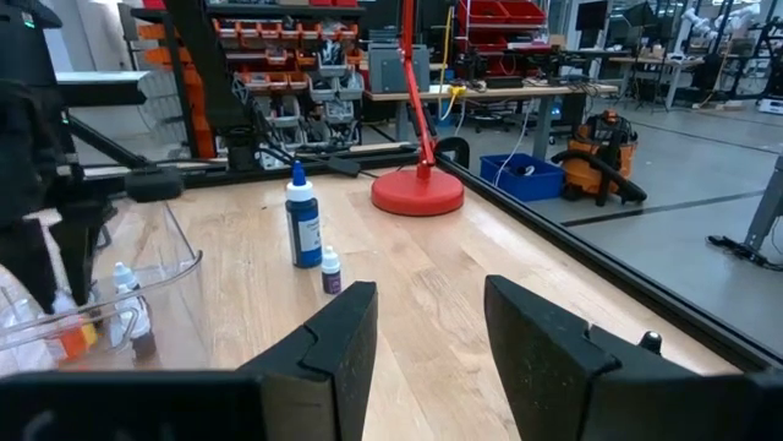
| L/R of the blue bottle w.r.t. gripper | left |
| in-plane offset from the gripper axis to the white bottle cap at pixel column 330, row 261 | 7.6 centimeters to the left, then 12.5 centimeters down |
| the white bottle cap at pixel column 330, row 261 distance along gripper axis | 26.8 centimeters |
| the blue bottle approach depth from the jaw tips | 30.9 centimeters |
